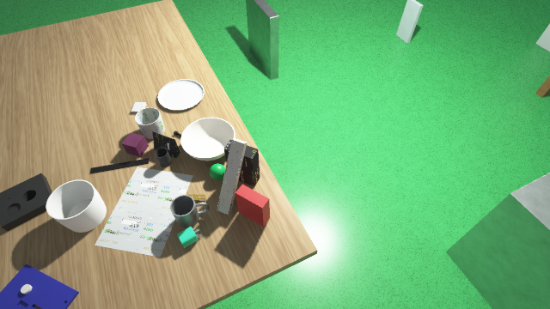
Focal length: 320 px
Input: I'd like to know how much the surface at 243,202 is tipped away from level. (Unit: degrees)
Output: 89
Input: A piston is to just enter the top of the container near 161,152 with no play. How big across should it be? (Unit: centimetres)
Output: 4.1
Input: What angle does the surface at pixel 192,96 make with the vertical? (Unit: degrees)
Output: 90
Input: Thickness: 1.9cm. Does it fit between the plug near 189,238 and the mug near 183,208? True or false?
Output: false
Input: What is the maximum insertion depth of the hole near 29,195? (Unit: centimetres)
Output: 3.0
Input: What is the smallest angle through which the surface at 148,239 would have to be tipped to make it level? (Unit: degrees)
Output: 0
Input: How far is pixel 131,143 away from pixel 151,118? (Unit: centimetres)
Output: 15.6
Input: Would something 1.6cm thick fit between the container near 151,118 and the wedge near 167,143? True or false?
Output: true
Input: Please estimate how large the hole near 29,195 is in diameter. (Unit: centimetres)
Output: 4.2
